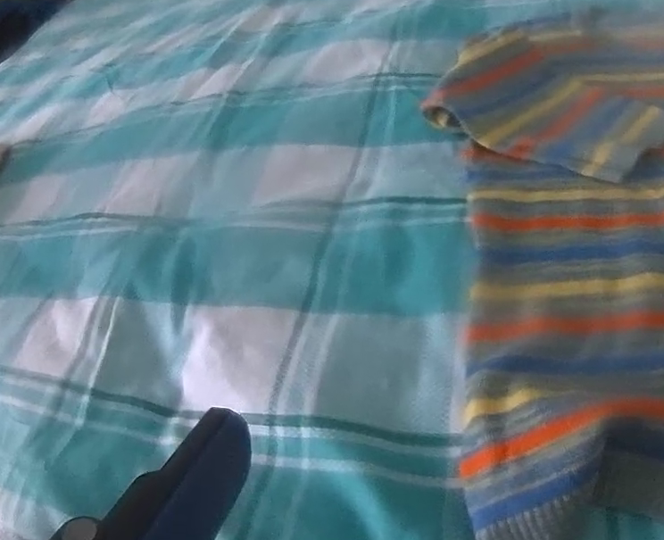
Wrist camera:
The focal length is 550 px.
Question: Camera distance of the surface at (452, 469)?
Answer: approximately 25.0 centimeters

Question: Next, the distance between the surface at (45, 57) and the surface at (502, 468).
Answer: approximately 119.3 centimeters

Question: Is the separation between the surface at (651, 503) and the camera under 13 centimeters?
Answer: no

